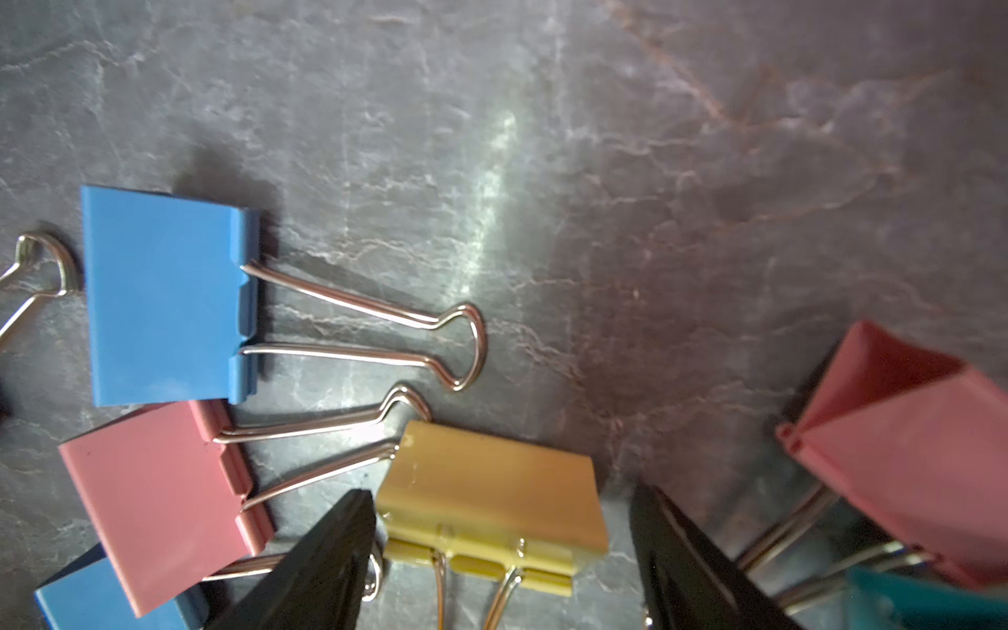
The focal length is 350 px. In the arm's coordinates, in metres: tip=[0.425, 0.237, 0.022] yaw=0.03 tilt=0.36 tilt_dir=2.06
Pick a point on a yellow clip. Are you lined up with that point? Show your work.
Yellow clip: pixel (492, 486)
Spot straight below the gripper: (499, 512)
Gap right in the picture ≈ 0.000 m
Gap up in the picture ≈ 0.013 m
Picture right, in the arm's axes = (cos(yaw), sin(yaw)) = (cos(0.03), sin(0.03)) = (1.000, 0.030)
Picture up, in the arm's axes = (-sin(yaw), cos(yaw)) = (-0.030, 1.000)
Move = gap right × picture right + gap up × picture up = 0.000 × (1.000, 0.030) + 0.013 × (-0.030, 1.000) = (0.000, 0.013) m
Target = tip + move = (0.425, 0.237) + (0.000, 0.013) = (0.425, 0.250) m
Distance to move = √(0.000² + 0.013²) = 0.013 m
Lined up (within 0.02 m)? 0.013 < 0.02, so yes
